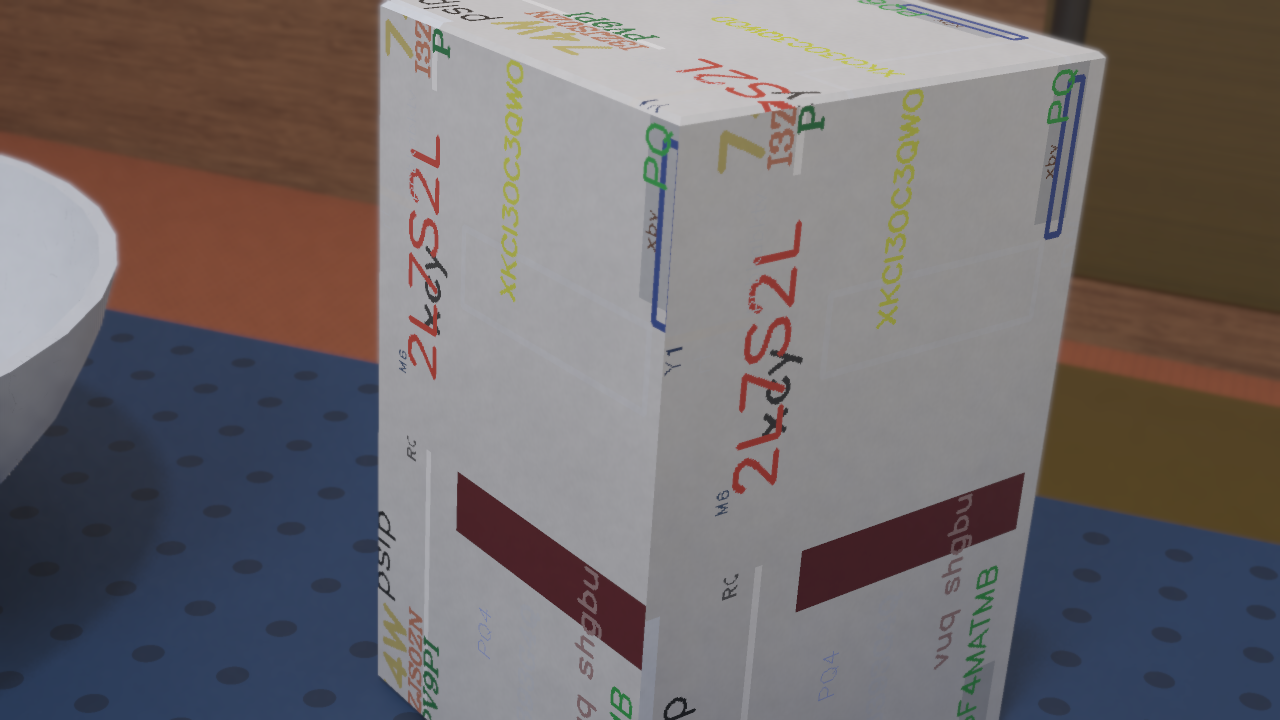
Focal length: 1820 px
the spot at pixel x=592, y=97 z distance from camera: 8.6 inches
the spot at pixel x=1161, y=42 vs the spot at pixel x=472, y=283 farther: the spot at pixel x=1161, y=42
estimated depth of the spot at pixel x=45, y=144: 136.4 inches
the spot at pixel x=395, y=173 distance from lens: 10.2 inches
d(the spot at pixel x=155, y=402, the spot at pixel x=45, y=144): 128.7 inches
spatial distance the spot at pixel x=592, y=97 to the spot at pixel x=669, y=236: 0.8 inches
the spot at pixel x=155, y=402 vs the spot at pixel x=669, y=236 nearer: the spot at pixel x=669, y=236
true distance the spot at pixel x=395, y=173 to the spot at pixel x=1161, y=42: 49.6 inches
